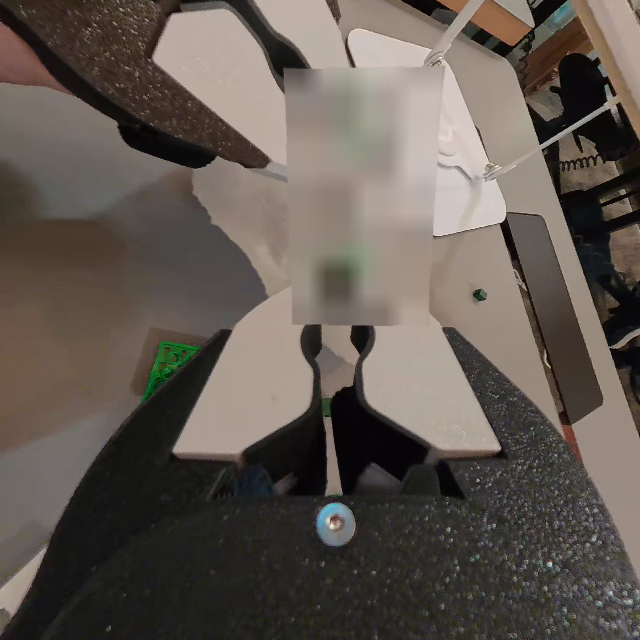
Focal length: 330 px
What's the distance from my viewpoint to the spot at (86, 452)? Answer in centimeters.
Looks like 16.3 centimetres.
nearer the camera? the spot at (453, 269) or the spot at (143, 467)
Going with the spot at (143, 467).
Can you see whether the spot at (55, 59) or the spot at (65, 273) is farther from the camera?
Probably the spot at (65, 273).
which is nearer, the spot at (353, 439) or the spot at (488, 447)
The spot at (488, 447) is closer to the camera.
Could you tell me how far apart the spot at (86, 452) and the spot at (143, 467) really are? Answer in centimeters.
Roughly 12.6 centimetres.
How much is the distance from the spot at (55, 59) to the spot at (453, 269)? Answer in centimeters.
~30.7 centimetres
